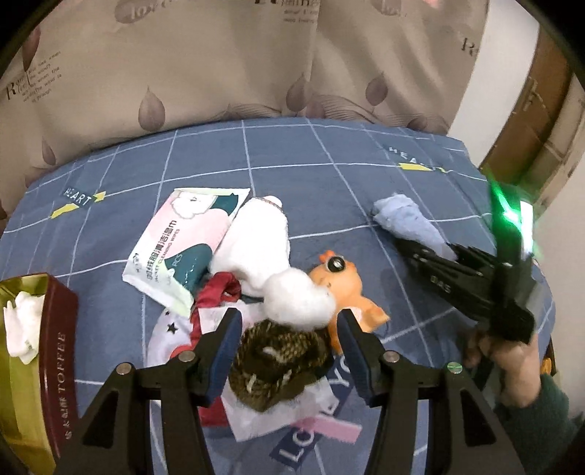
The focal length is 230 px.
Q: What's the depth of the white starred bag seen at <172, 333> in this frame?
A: 139 mm
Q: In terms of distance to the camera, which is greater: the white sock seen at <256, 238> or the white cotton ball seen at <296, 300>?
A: The white sock
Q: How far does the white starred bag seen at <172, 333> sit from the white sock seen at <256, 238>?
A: 99 mm
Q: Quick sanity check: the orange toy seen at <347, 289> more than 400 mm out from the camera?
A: No
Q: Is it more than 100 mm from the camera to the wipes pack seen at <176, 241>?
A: Yes
